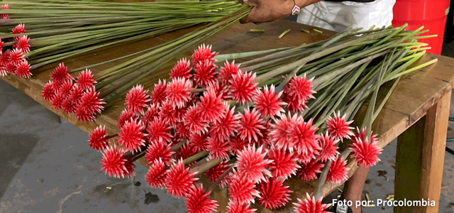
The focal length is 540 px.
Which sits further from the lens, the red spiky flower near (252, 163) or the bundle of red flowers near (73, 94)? The bundle of red flowers is further.
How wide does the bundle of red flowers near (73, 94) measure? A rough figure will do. roughly 17 centimeters
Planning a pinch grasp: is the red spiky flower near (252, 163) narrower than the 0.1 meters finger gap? Yes
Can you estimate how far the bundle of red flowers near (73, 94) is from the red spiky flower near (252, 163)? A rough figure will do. About 65 centimeters, straight-line.
